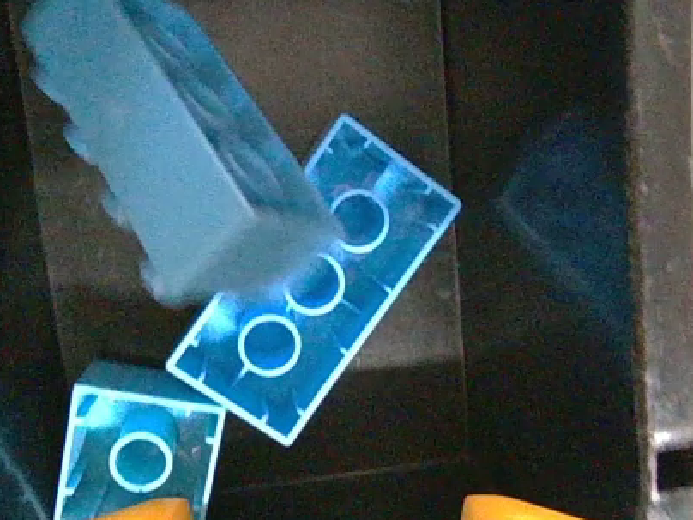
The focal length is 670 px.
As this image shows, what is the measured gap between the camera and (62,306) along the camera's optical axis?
0.15 m

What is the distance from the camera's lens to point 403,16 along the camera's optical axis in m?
0.16

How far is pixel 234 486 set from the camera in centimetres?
16.3

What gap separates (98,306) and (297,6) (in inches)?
3.28

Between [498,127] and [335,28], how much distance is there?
0.158 feet

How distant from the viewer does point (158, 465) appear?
140 millimetres

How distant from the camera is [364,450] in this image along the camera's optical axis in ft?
0.55

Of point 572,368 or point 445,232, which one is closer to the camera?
point 572,368

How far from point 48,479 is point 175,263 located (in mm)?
64

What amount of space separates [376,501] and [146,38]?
0.371 feet

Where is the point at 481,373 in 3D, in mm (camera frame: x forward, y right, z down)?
(156, 31, 26)

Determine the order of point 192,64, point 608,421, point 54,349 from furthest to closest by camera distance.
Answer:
1. point 54,349
2. point 192,64
3. point 608,421

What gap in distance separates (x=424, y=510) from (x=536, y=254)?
0.227 ft

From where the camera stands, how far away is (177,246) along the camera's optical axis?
111 millimetres

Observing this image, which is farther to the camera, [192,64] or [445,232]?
[445,232]

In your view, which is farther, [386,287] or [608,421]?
[386,287]

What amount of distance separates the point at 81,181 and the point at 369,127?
0.07 m

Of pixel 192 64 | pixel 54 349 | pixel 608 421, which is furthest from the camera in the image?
pixel 54 349

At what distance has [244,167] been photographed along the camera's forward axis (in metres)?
0.12

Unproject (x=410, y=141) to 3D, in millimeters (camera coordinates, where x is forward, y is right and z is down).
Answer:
(161, 15, -28)

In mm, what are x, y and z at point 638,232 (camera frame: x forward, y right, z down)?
(92, 40, -4)

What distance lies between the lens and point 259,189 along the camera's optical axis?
11.4 cm

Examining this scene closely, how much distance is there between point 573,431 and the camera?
114mm
